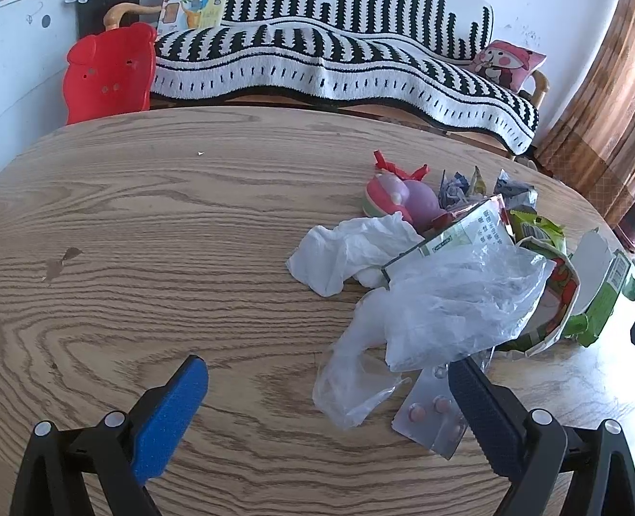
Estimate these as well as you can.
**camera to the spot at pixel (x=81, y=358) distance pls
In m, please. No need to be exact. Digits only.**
0.14

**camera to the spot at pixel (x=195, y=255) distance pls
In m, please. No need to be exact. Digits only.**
0.20

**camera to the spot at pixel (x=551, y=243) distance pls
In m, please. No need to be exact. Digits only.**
0.20

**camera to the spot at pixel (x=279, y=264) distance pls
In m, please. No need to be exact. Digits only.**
0.21

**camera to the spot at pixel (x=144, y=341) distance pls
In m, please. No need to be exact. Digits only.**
0.15

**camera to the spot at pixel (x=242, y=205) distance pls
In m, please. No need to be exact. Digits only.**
0.24

